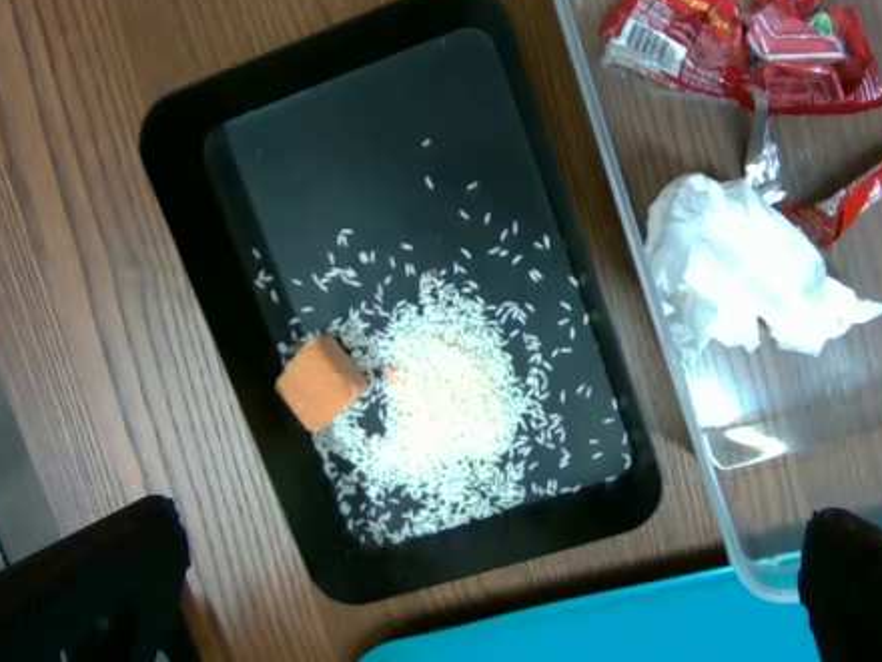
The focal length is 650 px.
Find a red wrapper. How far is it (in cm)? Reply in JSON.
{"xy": [746, 21], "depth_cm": 28.5}
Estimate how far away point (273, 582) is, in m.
0.379
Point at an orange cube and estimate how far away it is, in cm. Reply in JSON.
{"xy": [319, 382], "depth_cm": 33.3}
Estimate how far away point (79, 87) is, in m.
0.347
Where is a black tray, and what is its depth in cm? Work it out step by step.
Location: (353, 161)
Endpoints: (308, 39), (489, 571)
Span in the image = sqrt((489 - 308)^2 + (571 - 39)^2) = 562 px
True span ≈ 27.6 cm
Distance from the camera = focal length * true span / span in the image = 650 * 27.6 / 562 = 31.9 cm
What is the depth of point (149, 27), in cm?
33.8
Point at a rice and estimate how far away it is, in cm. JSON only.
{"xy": [444, 392], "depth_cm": 35.0}
